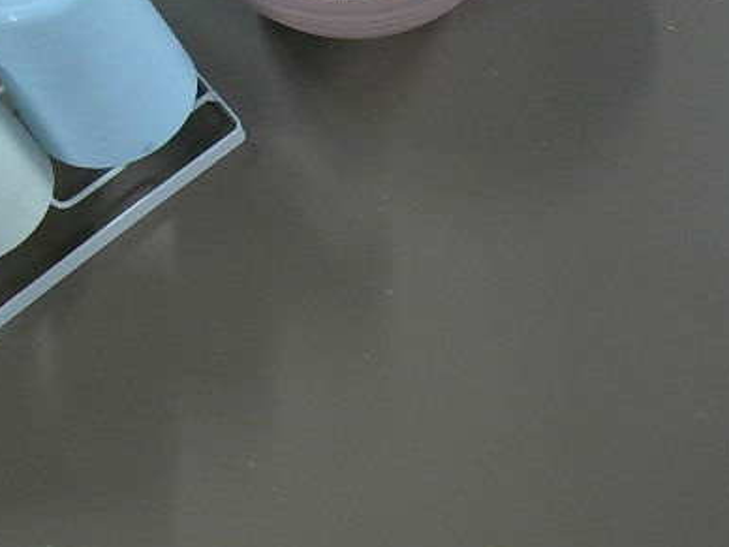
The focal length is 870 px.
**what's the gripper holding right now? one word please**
nothing

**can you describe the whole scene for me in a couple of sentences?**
most of the view is an empty, dull grey-brown surface with a few tiny specks on it. at the upper left, a light blue rounded cup-like item and a pale whitish-green one sit on a white rack, and the edge of a pinkish ridged round object pokes in at the top.

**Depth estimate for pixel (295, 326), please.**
454 mm.

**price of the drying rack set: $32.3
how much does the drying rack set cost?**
the drying rack set costs $32.3.

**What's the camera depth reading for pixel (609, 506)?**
418 mm.

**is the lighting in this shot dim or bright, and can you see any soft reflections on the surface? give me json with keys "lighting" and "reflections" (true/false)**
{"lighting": "dim", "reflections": true}

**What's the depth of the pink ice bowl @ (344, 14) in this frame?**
412 mm.

